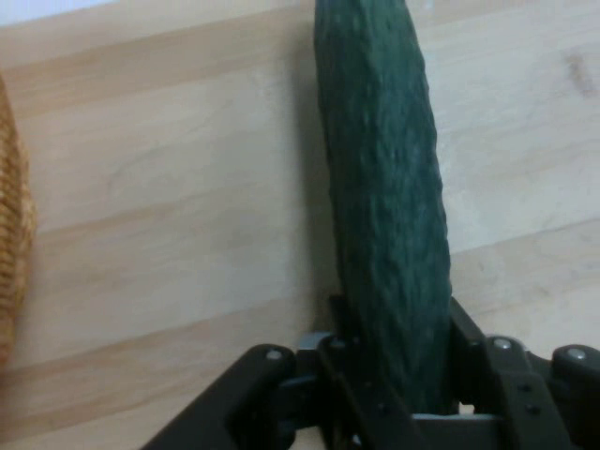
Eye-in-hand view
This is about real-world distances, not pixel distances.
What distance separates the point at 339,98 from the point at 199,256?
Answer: Approximately 82mm.
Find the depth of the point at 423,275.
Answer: Approximately 152mm.
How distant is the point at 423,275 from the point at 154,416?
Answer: Approximately 112mm.
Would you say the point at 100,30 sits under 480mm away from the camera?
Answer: Yes.
